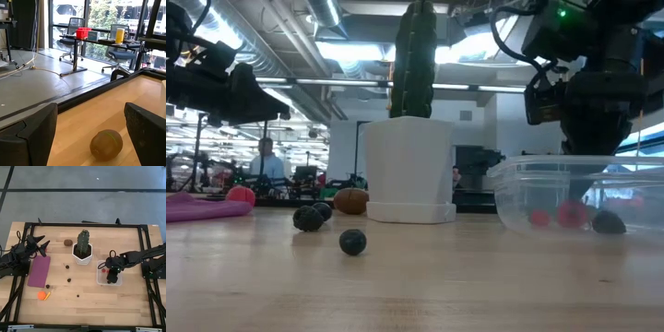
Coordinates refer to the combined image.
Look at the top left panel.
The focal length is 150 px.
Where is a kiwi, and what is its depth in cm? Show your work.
Pixel: (106, 144)
Endpoints: (94, 157), (118, 133)
Size in pixels = sqrt((118 - 94)^2 + (157 - 133)^2) = 34 px
True size ≈ 6.3 cm
Depth = focal length * true size / size in pixels = 150 * 6.3 / 34 = 27.8 cm
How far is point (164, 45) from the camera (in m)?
1.008
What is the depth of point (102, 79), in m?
2.924
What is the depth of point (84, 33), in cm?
238.7
